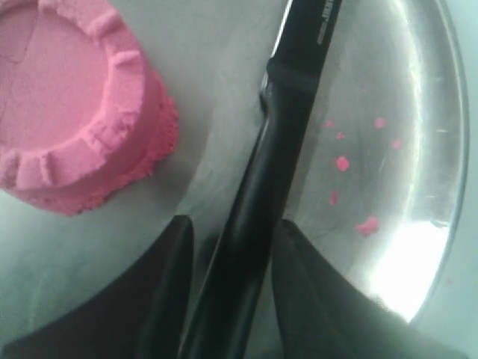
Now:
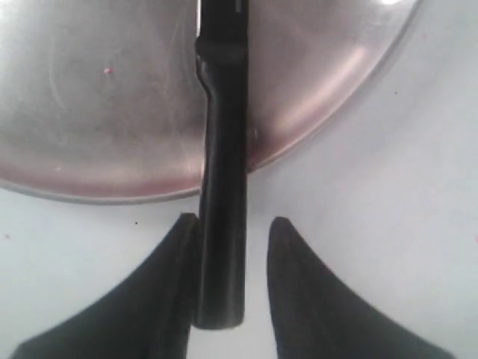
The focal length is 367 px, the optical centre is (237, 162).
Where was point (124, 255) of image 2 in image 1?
out of view
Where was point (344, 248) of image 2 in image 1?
out of view
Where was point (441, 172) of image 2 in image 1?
out of view
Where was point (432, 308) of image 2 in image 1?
out of view
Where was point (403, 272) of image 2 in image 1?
out of view
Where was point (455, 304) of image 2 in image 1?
out of view
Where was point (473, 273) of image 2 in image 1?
out of view
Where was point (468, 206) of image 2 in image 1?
out of view
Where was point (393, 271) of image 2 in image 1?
out of view
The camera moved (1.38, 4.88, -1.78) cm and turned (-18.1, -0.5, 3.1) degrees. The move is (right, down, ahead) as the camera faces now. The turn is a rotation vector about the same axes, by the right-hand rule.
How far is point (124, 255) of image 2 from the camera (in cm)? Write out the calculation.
In image 1: out of view, so can't triangulate
Depth ≈ 18.0 cm
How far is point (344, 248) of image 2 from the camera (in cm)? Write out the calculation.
In image 1: out of view, so can't triangulate
Depth ≈ 18.5 cm
